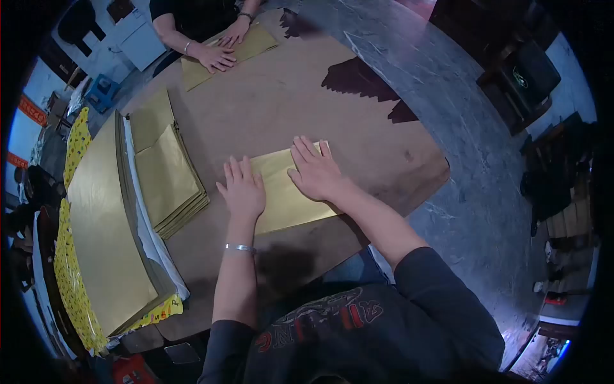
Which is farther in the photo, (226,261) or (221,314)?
(226,261)

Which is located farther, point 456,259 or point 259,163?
point 456,259

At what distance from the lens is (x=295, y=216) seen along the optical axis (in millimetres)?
412

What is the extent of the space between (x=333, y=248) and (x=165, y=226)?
0.411m

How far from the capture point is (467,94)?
3.423 feet

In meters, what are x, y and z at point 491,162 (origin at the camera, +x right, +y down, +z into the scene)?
(1.307, -0.212, 0.914)

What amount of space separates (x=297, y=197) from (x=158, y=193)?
0.362 meters

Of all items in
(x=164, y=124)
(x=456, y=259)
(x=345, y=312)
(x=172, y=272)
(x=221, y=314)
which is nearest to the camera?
(x=345, y=312)

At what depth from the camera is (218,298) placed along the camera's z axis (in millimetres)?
291

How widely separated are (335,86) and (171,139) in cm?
48.0

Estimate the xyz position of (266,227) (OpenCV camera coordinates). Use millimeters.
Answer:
(-86, 73, 409)

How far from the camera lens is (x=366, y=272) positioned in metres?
0.434

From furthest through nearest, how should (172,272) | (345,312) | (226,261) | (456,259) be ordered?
(456,259) → (172,272) → (226,261) → (345,312)

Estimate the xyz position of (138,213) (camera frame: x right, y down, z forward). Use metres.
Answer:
(-0.434, 0.054, 0.367)

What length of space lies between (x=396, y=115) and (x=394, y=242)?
34.0cm

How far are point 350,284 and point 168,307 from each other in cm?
44.4

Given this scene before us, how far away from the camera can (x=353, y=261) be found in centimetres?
42.4

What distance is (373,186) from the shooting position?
1.408 ft

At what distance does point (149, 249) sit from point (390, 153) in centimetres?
62.8

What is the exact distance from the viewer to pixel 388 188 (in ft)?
1.393

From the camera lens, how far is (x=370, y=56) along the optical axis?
1143mm

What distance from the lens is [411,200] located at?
411 millimetres

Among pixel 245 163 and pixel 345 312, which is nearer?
pixel 345 312
